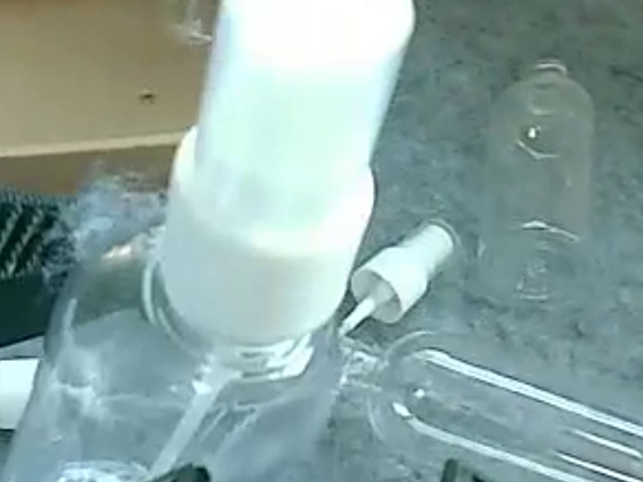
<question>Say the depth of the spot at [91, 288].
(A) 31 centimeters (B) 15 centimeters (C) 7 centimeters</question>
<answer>(B) 15 centimeters</answer>
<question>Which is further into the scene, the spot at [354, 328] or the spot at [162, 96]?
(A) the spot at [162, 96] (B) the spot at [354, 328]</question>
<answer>(A) the spot at [162, 96]</answer>
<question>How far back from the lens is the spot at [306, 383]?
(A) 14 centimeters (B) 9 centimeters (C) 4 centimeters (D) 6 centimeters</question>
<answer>(A) 14 centimeters</answer>
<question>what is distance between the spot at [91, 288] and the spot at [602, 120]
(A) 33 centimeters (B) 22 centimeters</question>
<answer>(A) 33 centimeters</answer>
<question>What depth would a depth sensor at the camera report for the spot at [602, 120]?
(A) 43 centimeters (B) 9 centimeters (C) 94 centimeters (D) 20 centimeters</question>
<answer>(A) 43 centimeters</answer>
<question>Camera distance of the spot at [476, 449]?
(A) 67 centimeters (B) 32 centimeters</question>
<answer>(B) 32 centimeters</answer>
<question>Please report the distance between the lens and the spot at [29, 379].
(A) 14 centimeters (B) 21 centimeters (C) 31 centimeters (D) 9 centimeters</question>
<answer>(C) 31 centimeters</answer>
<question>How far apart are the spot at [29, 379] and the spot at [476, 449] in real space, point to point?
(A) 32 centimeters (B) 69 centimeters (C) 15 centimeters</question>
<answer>(C) 15 centimeters</answer>
